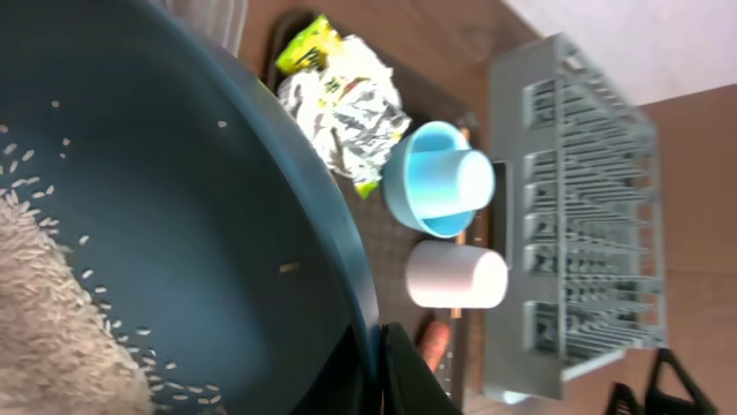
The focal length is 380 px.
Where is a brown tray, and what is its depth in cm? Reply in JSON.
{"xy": [389, 240], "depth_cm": 39.5}
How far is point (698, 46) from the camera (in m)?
0.69
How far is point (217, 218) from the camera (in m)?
0.13
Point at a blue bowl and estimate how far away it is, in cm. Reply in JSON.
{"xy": [435, 137], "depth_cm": 40.0}
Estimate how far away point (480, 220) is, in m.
0.51
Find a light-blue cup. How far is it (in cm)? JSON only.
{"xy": [439, 173], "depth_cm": 35.3}
